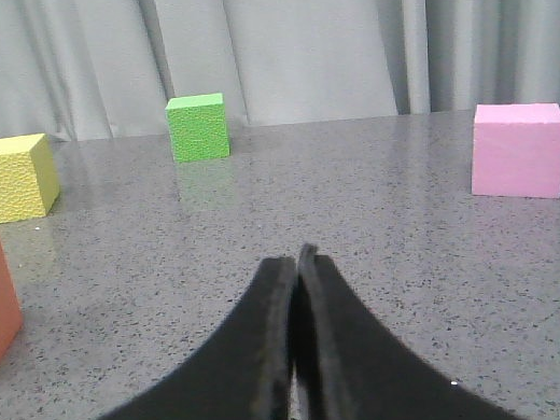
Give me the range from the camera to point (x=285, y=199). Spell it out. Four hundred forty-six millimetres
How far back from the lens is point (x=134, y=16)? Spell it out. Six hundred forty-nine millimetres
Camera distance of point (x=270, y=287)? Spell it out. One hundred four millimetres
Can you tell how far point (x=424, y=15) is from the camera? Spell it out. Six hundred forty-five millimetres
